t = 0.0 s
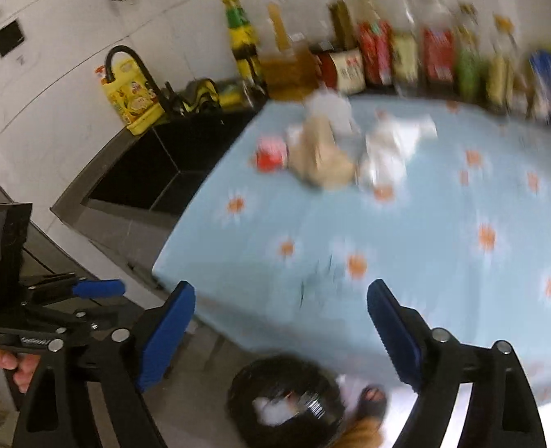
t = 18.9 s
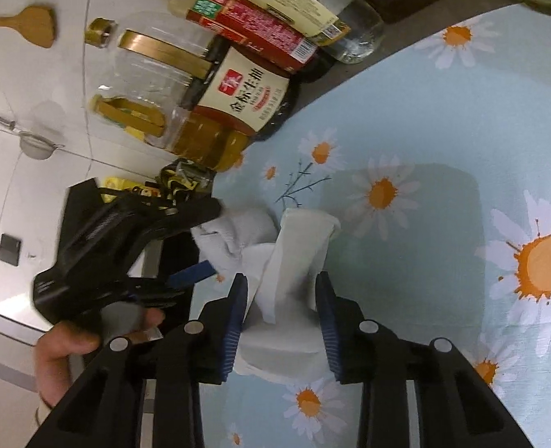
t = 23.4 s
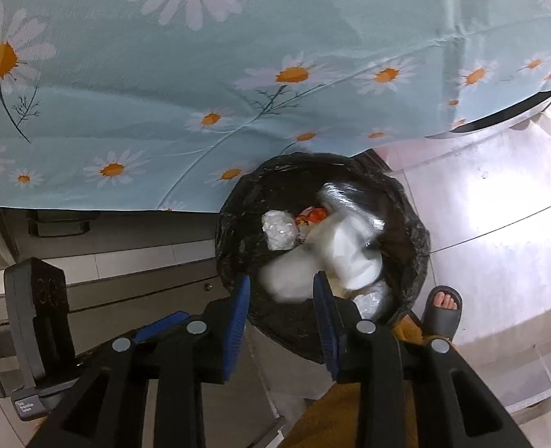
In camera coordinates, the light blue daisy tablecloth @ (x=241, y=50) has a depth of 0.111m.
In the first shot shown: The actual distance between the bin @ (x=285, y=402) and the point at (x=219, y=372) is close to 0.602m.
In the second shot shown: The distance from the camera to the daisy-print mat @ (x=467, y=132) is 0.100m.
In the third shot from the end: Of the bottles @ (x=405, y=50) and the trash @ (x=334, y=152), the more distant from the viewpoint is the bottles.
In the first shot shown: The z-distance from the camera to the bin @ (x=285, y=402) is 0.496m.
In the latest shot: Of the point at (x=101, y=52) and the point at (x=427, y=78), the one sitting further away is the point at (x=427, y=78).
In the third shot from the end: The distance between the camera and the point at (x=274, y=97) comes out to 0.499m.
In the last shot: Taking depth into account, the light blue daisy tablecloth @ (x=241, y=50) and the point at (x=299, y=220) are 0.276m apart.
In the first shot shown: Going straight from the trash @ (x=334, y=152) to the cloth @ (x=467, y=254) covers 0.179m.
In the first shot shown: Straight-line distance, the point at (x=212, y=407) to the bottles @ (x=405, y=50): 1.353m.
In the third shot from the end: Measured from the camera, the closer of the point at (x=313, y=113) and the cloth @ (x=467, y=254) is the cloth @ (x=467, y=254).
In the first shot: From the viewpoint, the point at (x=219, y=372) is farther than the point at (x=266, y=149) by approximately 0.653m.
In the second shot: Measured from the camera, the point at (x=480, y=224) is 0.089m away.
